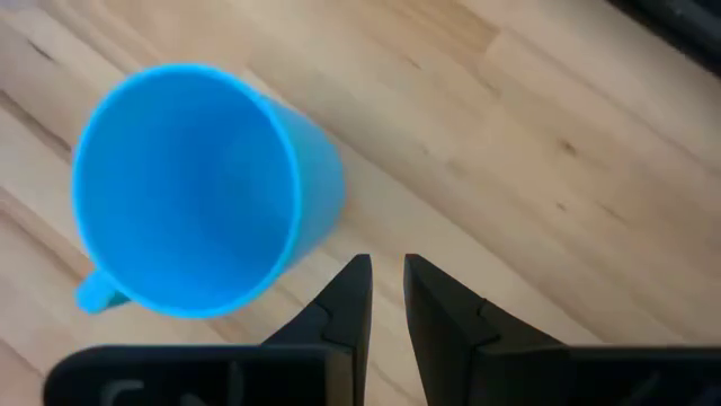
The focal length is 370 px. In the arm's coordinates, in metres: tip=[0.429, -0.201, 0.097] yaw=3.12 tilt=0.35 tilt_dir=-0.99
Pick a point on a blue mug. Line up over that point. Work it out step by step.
Blue mug: pixel (208, 169)
Going straight down, the gripper lands at: (412, 227)
Offset right in the picture ~ -0.103 m
Offset up in the picture ~ 0.031 m
Picture right, in the arm's axes = (cos(yaw), sin(yaw)) = (cos(3.12), sin(3.12)) = (-1.000, 0.022)
Picture up, in the arm's axes = (-sin(yaw), cos(yaw)) = (-0.022, -1.000)
Move = offset right * picture right + offset up * picture up = -0.103 * (-1.000, 0.022) + 0.031 * (-0.022, -1.000) = (0.102, -0.033) m
Target = tip + move = (0.429, -0.201) + (0.102, -0.033) = (0.531, -0.234) m
Distance to move = sqrt(0.102**2 + (-0.033)**2) = 0.107 m
Lined up already (within 0.02 m)? 0.107 >= 0.02, so no
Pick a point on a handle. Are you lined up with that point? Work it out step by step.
Handle: pixel (98, 297)
Going straight down, the gripper lands at: (412, 227)
Offset right in the picture ~ -0.123 m
Offset up in the picture ~ -0.023 m
Picture right, in the arm's axes = (cos(yaw), sin(yaw)) = (cos(3.12), sin(3.12)) = (-1.000, 0.022)
Picture up, in the arm's axes = (-sin(yaw), cos(yaw)) = (-0.022, -1.000)
Move = offset right * picture right + offset up * picture up = -0.123 * (-1.000, 0.022) + (-0.023) * (-0.022, -1.000) = (0.124, 0.020) m
Target = tip + move = (0.429, -0.201) + (0.124, 0.020) = (0.553, -0.181) m
Distance to move = sqrt(0.124**2 + 0.020**2) = 0.126 m
Lined up (within 0.02 m)? 0.126 >= 0.02, so no
